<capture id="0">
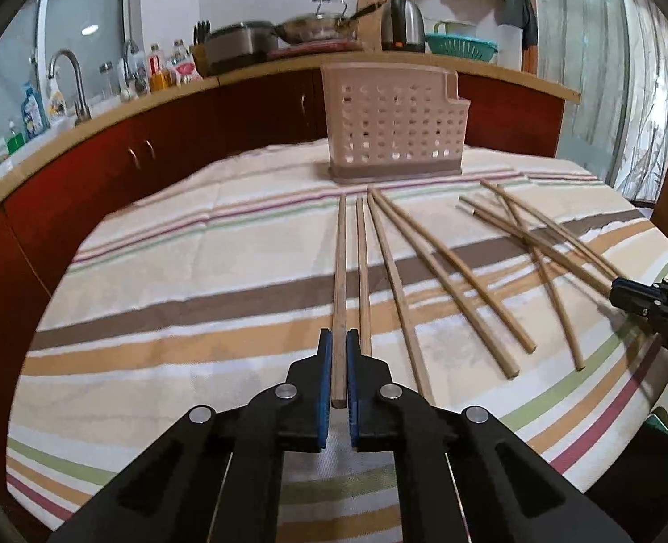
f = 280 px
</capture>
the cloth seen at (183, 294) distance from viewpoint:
19.9 centimeters
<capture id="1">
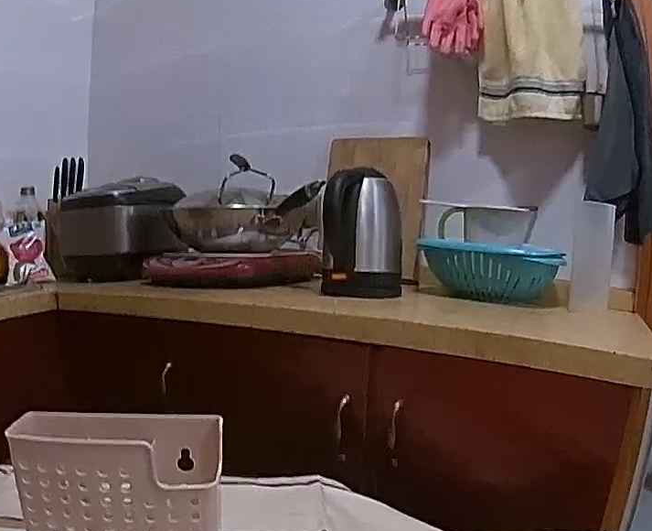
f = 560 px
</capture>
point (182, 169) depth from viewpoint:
168.4 centimeters
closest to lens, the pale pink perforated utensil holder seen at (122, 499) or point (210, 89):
the pale pink perforated utensil holder seen at (122, 499)
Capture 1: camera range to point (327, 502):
63.5 centimeters
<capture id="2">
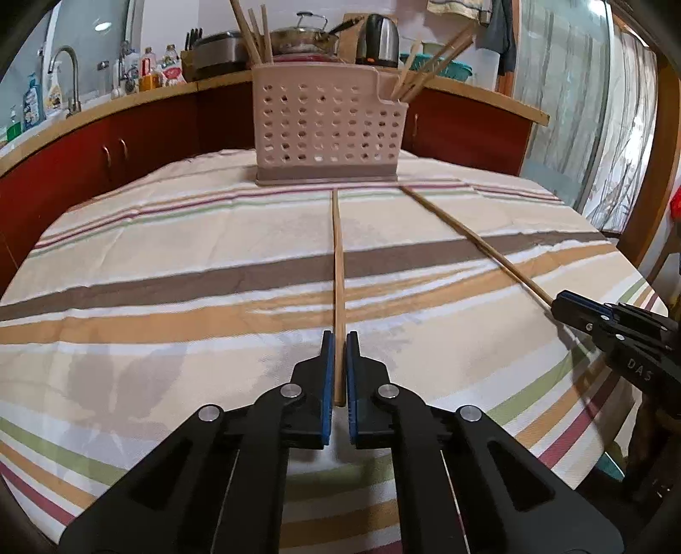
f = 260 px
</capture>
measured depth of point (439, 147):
63.9 centimeters
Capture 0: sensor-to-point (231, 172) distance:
42.2 centimeters
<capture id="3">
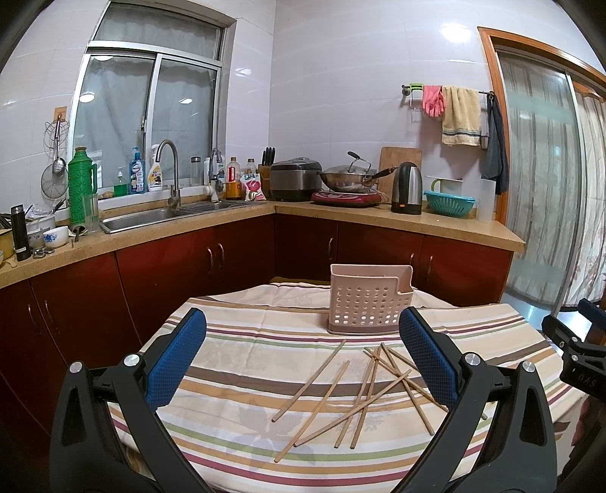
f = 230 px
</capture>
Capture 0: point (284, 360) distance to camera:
15.4 centimeters
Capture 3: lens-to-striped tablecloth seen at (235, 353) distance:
42.3 centimeters
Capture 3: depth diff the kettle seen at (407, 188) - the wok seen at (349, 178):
-19.9 centimeters
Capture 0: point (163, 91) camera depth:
53.1 centimeters
